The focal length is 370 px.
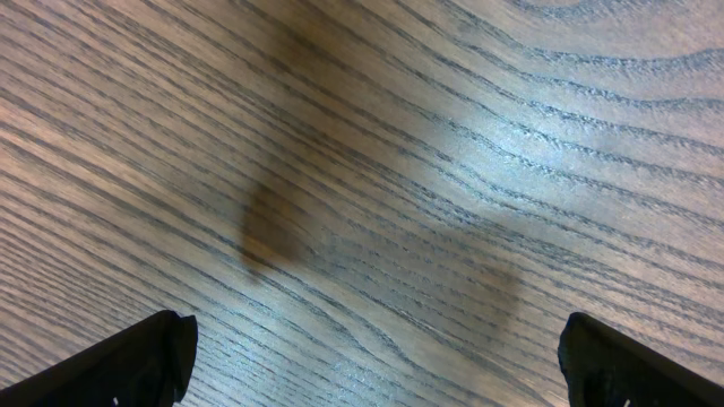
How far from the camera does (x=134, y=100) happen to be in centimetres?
11.1

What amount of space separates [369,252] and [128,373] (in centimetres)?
6.9

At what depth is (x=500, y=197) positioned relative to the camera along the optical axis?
4.40 inches

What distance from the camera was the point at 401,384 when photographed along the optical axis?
0.417ft

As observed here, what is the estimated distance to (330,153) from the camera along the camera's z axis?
0.111 meters

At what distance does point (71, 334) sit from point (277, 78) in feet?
0.382

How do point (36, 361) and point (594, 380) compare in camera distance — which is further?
point (36, 361)

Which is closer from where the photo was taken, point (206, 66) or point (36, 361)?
point (206, 66)

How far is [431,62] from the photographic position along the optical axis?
0.105 meters

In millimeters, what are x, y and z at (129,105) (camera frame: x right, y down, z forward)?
(-71, -30, 111)

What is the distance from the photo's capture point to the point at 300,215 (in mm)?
116

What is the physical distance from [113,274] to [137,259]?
0.035 feet

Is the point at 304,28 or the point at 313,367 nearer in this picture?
the point at 304,28

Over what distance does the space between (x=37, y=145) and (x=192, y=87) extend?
0.180ft

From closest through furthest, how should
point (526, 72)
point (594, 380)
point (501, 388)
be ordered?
point (594, 380)
point (526, 72)
point (501, 388)

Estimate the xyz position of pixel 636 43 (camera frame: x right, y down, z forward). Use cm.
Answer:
(7.6, -4.5, 10.1)

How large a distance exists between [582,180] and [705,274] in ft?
0.166

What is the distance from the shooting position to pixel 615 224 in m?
0.112

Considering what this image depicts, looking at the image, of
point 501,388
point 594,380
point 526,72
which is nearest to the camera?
point 594,380

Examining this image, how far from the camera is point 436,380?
0.413 feet

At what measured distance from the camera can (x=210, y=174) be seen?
114 mm

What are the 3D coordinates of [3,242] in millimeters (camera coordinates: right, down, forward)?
(-121, 13, 123)

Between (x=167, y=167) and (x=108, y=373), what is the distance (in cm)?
6.6
